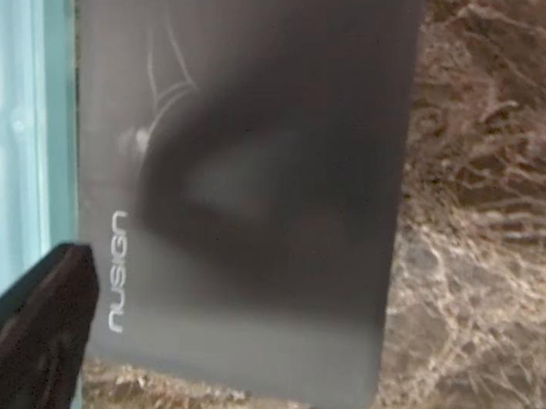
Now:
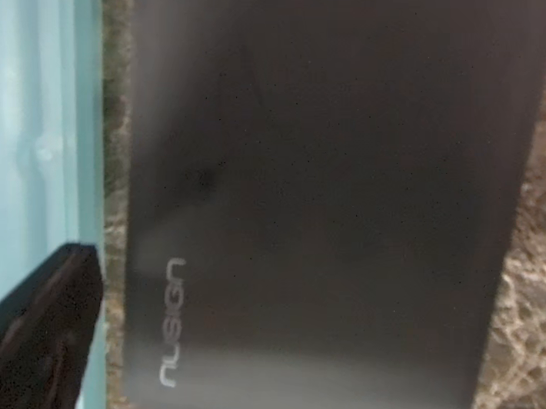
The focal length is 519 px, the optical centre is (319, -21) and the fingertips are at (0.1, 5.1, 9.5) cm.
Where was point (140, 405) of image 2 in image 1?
[102, 363]
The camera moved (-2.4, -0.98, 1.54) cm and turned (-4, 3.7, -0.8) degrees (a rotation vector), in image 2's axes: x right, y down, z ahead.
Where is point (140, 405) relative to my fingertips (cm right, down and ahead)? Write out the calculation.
Match in image 1: (102, 363)
Lens distortion: small
With the camera's turn undone = (102, 363) rotated by (4, -3.7, 0.8) degrees = (68, 316)
Disparity in y = 316 - 405 = -89 px
Pixels from centre = 316 - (-21) = 337 px
Depth = (focal length · move down - pixels from centre · move ahead) / disparity = (519 · (-0.98) - 337 · 1.54) / (-89) = (-508.62 - 518.98) / (-89) = -1027.6 / (-89) = 11.5 cm
Right of the camera ≈ -4.0 cm
Down from the camera ≈ 8.8 cm
From the fingertips = (right, down, depth) - fingertips = (-4.0, 8.8, 11.5) - (0.1, 5.1, 9.5) = (-4.1, 3.7, 2.0) cm
Between the fingers? no
